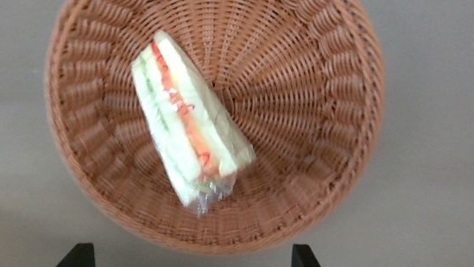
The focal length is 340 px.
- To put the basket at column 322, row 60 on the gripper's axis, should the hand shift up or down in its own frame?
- up
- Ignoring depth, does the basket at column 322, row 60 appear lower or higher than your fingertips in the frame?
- higher
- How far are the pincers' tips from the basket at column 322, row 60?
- 23 cm
